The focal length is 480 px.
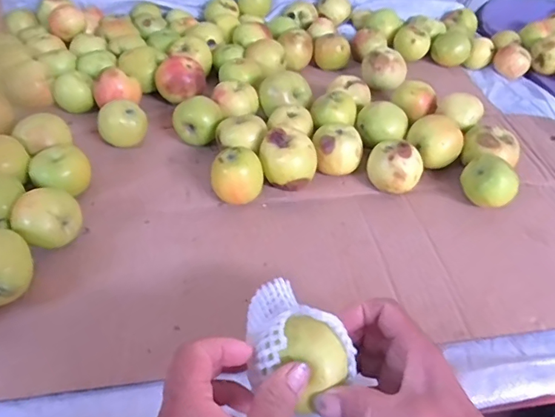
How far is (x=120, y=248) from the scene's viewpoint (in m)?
0.511

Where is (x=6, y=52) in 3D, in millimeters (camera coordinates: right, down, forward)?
(-391, -225, 697)

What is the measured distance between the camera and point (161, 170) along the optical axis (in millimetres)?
609

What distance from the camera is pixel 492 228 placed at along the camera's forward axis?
21.62 inches

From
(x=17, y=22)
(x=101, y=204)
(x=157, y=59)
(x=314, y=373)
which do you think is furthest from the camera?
(x=17, y=22)

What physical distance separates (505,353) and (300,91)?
406 millimetres

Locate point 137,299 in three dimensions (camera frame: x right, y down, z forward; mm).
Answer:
(-135, 87, 466)

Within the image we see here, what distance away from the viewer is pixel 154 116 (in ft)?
2.245

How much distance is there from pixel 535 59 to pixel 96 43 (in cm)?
72.2

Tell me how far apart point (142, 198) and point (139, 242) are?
75 mm

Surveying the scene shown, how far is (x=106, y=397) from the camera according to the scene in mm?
395

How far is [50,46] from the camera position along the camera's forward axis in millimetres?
739

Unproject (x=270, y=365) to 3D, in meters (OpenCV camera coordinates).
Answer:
(-0.004, 0.099, 0.306)

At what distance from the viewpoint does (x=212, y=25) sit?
0.790m

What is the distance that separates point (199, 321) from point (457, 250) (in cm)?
28.2

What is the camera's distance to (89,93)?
662mm

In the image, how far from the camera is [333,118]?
24.44 inches

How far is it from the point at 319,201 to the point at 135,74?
33.5cm

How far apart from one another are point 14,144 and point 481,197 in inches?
21.32

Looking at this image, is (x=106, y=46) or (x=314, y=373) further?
(x=106, y=46)

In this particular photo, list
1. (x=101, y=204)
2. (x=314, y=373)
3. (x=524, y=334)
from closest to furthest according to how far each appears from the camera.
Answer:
1. (x=314, y=373)
2. (x=524, y=334)
3. (x=101, y=204)

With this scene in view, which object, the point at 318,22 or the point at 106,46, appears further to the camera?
the point at 318,22
